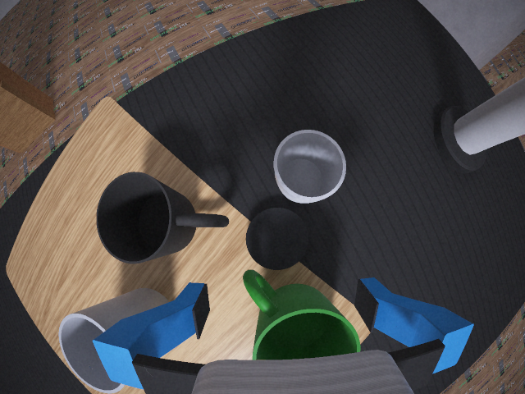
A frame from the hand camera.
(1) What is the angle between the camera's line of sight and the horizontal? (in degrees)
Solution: Approximately 82 degrees.
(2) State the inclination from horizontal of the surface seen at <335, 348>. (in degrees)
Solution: Approximately 90 degrees.
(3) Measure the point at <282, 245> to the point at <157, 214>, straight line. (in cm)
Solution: Approximately 13.3 cm.
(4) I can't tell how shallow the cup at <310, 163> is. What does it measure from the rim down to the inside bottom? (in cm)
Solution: Approximately 5.7 cm.
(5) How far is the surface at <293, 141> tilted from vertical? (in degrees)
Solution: Approximately 4 degrees.
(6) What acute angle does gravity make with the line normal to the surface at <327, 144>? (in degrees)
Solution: Approximately 87 degrees.
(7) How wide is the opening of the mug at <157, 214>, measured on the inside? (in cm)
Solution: Approximately 6.9 cm.
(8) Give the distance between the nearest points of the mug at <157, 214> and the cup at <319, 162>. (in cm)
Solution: Approximately 5.0 cm.
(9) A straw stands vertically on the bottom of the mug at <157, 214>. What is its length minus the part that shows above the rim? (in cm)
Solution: Approximately 7.0 cm.
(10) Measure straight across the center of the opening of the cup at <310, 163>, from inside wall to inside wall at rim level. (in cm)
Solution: Approximately 5.3 cm.
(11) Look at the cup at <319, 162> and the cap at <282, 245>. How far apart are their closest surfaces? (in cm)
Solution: Approximately 0.9 cm.
